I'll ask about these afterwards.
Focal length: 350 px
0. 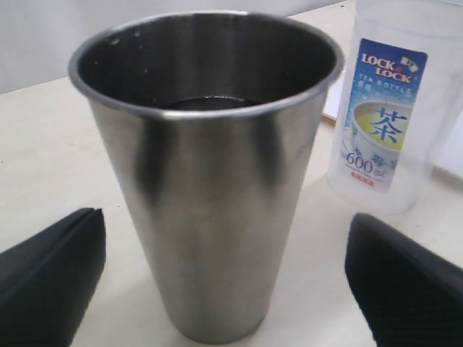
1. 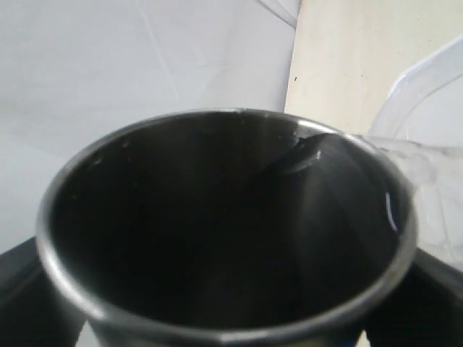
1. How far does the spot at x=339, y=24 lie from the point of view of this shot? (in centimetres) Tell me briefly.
The spot at x=339, y=24 is at a depth of 55.5cm.
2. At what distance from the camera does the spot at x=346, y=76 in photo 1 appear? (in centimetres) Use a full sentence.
Seen from the camera, the spot at x=346, y=76 in photo 1 lies at a depth of 48.1cm.
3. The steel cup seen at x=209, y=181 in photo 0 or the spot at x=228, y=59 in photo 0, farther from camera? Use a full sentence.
Between the steel cup seen at x=209, y=181 in photo 0 and the spot at x=228, y=59 in photo 0, the more distant from the lens is the spot at x=228, y=59 in photo 0.
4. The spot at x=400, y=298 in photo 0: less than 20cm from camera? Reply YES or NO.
YES
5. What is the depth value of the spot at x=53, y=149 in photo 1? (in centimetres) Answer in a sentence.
The camera's distance to the spot at x=53, y=149 in photo 1 comes out to 40.4cm.
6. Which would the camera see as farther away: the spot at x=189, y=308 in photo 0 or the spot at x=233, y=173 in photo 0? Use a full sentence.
Looking at the spot at x=189, y=308 in photo 0 and the spot at x=233, y=173 in photo 0, the one further back is the spot at x=189, y=308 in photo 0.
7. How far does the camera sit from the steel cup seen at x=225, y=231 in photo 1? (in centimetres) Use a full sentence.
From the look of it, the steel cup seen at x=225, y=231 in photo 1 is 14.3cm from the camera.
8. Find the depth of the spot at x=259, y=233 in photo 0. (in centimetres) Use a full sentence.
The picture puts the spot at x=259, y=233 in photo 0 at a depth of 13.0cm.
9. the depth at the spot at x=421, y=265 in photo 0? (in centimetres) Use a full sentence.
From the look of it, the spot at x=421, y=265 in photo 0 is 7.7cm from the camera.
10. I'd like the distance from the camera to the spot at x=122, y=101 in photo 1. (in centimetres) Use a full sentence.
Along the camera's viewing axis, the spot at x=122, y=101 in photo 1 is 46.3cm out.
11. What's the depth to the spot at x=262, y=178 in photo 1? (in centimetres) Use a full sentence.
Measured from the camera, the spot at x=262, y=178 in photo 1 is 13.4cm away.
